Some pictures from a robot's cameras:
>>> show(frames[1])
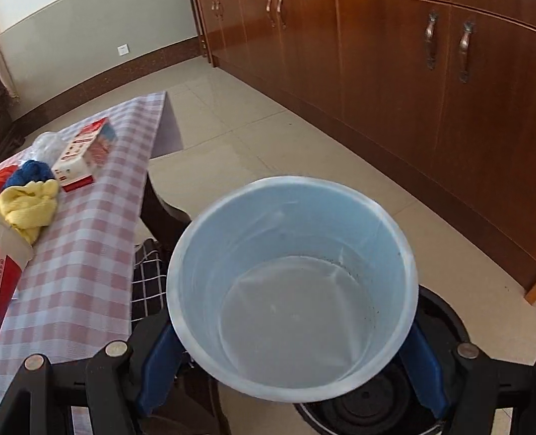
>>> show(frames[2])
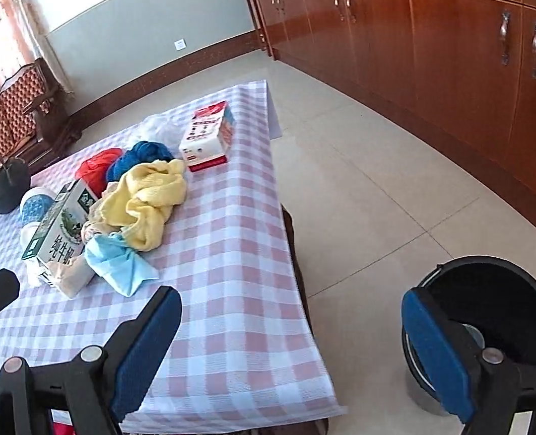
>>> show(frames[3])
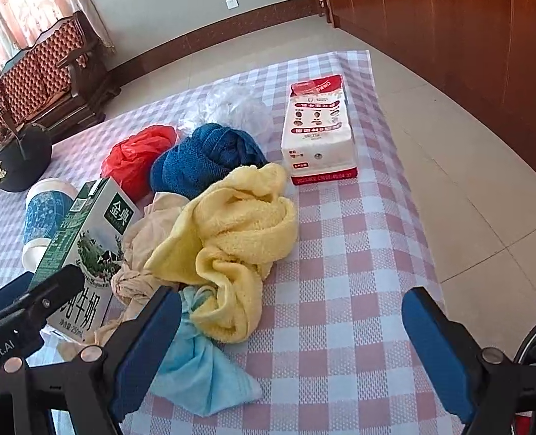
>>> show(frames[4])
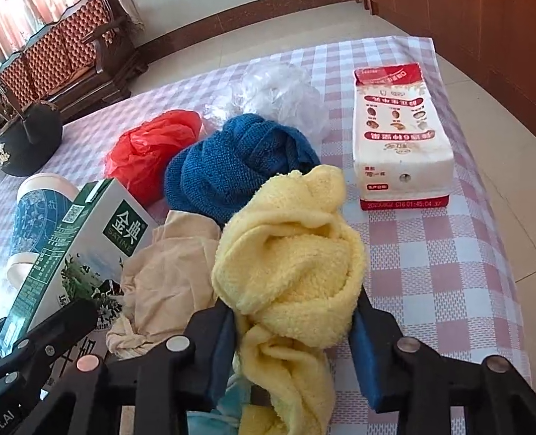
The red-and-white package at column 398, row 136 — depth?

approx. 0.147 m

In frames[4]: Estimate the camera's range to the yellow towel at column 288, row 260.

approx. 0.098 m

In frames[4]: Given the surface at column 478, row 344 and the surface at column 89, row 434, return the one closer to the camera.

the surface at column 89, row 434

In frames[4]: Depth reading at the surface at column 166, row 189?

approx. 0.193 m

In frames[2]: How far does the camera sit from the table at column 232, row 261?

approx. 0.247 m

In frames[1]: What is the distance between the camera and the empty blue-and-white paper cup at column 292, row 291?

approx. 0.140 m

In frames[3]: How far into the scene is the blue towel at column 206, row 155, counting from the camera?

approx. 0.236 m

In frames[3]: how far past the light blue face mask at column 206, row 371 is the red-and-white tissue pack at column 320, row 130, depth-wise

approx. 0.075 m

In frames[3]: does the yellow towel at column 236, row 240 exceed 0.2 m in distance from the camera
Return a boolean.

false

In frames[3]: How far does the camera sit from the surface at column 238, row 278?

approx. 0.161 m

